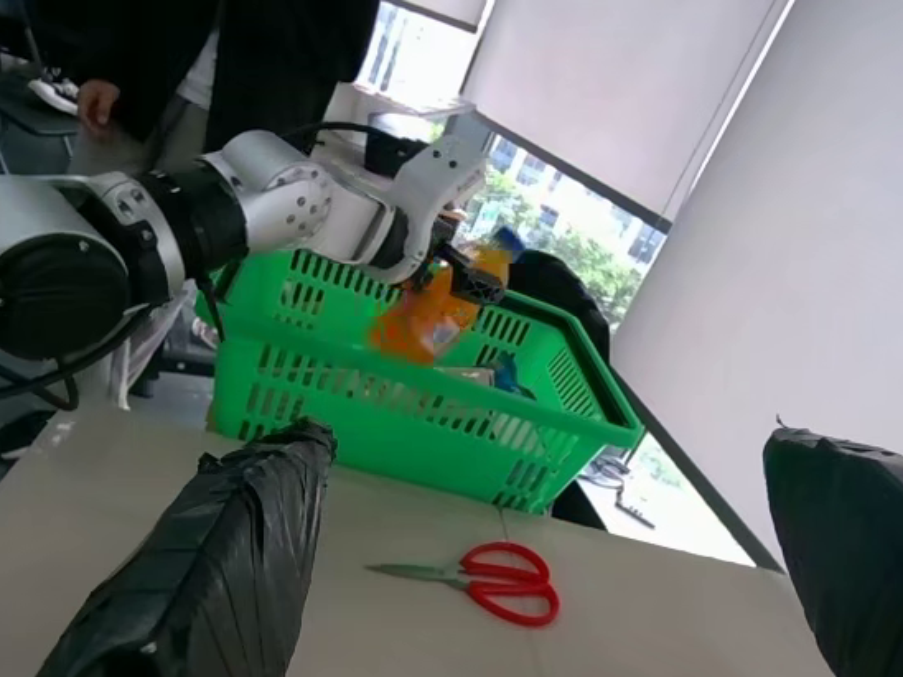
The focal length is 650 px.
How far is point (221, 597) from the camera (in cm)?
6.3
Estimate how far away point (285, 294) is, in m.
0.74
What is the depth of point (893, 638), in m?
0.07
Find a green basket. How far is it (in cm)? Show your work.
Position in the image: (425, 427)
Edge pixels: (224, 327), (639, 434)
Size in the image = √((639 - 224)² + (434 - 327)²) = 429 px
Actual size ≈ 35.8 cm
Depth = focal length × actual size / size in the image = 650 × 35.8 / 429 = 54.2 cm
